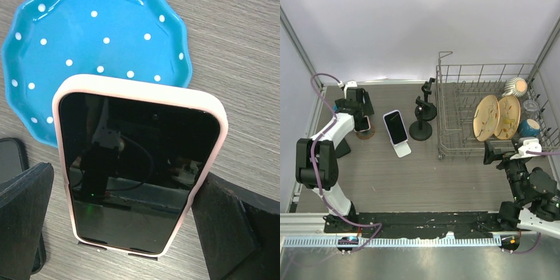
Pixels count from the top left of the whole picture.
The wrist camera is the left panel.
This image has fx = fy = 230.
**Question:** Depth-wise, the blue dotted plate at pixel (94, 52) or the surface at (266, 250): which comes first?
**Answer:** The surface at (266, 250)

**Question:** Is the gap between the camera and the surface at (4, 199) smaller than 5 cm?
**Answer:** No

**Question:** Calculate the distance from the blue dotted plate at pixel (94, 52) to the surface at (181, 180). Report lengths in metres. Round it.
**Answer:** 0.19 m

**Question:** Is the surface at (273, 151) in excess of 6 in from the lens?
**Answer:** Yes

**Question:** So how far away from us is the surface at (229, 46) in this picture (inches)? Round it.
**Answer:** 10 in

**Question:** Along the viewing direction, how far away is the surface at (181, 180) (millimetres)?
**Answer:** 116 mm

